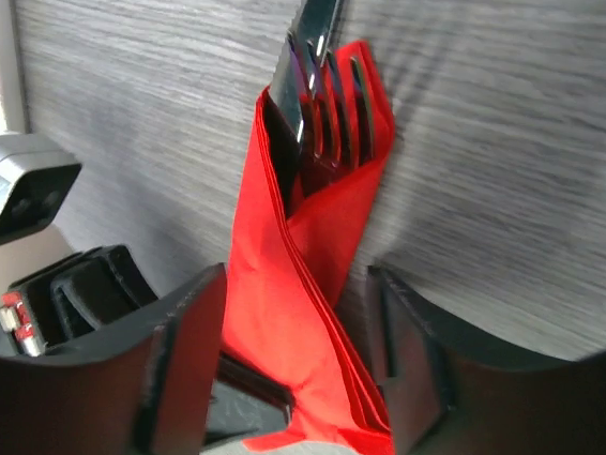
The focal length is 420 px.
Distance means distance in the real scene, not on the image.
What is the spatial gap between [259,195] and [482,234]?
0.073m

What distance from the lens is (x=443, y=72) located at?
11.0 centimetres

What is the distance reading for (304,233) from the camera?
0.472 feet

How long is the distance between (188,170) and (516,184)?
0.445 ft

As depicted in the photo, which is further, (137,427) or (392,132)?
(392,132)

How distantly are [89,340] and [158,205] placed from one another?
14.5 cm

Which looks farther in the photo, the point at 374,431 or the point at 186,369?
the point at 374,431

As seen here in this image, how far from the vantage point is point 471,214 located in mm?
122

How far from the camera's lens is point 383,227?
0.142m

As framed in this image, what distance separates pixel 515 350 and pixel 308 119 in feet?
0.296

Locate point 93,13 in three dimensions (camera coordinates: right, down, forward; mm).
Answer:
(-92, -94, 182)

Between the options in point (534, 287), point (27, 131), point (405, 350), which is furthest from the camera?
point (27, 131)

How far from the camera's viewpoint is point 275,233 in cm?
14.6

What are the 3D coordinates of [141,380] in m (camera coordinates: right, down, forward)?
(-0.028, 0.026, 0.072)

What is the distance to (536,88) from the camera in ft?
0.324

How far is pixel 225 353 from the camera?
20.9 cm

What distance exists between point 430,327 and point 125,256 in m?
0.171

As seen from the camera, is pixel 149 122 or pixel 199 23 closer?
pixel 199 23

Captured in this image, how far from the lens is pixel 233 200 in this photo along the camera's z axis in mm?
181

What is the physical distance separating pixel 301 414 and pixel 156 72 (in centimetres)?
16.9

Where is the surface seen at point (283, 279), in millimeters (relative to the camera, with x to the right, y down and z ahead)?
(-7, 19, 154)

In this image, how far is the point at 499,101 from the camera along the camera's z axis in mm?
105

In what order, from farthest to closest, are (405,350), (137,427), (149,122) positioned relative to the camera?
(149,122)
(405,350)
(137,427)
